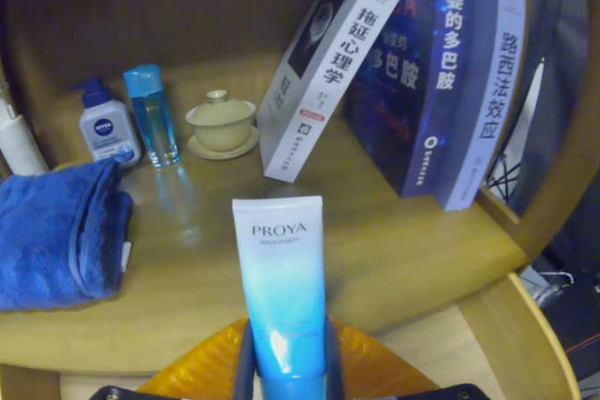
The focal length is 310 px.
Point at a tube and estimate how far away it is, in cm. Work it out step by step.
Location: (277, 222)
Opposite edges: (248, 307), (324, 304)
Size in pixels = √((324 − 248)² + (307 − 304)²) = 76 px
Physical size ≈ 3.3 cm
Depth = focal length × physical size / size in pixels = 310 × 3.3 / 76 = 13.5 cm
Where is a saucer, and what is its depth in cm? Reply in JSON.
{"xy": [198, 150], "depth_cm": 33.8}
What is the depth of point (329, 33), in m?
0.229
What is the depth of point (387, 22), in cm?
22.9
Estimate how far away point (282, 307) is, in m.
0.125
